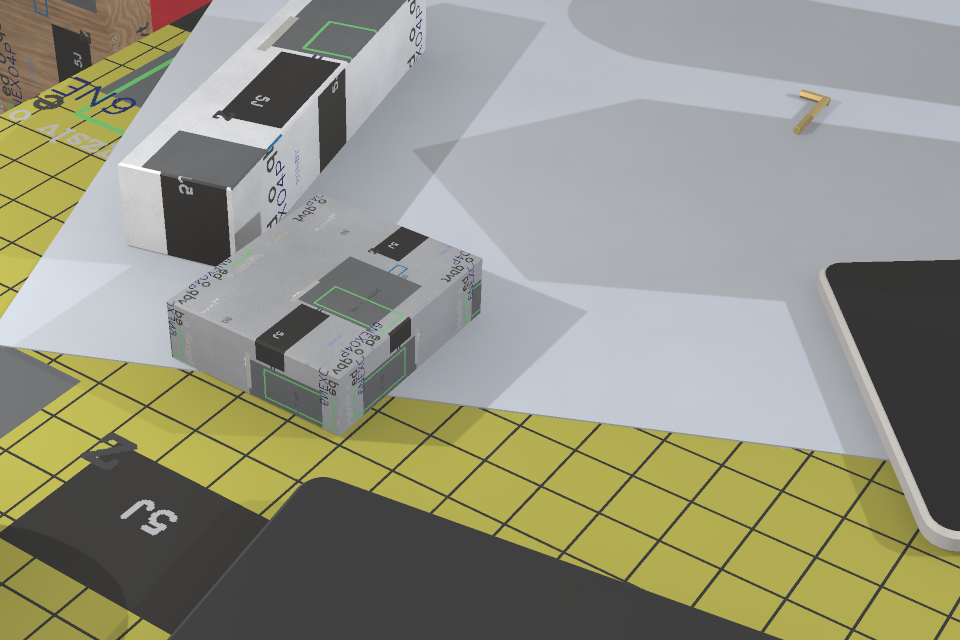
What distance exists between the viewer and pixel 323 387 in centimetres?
54.0

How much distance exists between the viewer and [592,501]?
529 millimetres

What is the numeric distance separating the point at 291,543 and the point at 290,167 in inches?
7.80

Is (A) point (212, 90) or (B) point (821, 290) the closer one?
(B) point (821, 290)

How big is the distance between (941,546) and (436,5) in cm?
39.7

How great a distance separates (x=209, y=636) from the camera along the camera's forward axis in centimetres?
46.2

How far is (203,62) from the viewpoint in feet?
2.463

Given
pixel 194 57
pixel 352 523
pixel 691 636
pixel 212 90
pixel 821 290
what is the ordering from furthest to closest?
pixel 194 57 > pixel 212 90 > pixel 821 290 > pixel 352 523 > pixel 691 636

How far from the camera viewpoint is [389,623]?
46.8 cm

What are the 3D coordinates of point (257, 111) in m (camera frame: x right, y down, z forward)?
(-0.085, -0.080, 0.644)

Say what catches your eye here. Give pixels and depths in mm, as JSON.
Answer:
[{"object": "box", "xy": [326, 311], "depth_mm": 561}]

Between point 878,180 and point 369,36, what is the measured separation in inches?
8.53

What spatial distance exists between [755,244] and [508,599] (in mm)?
224

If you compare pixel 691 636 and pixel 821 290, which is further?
pixel 821 290

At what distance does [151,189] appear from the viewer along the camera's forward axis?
61.2cm

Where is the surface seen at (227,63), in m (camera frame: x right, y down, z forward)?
(-0.101, -0.102, 0.674)

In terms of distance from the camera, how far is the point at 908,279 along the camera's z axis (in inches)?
24.29

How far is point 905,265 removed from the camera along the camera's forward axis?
2.048 feet
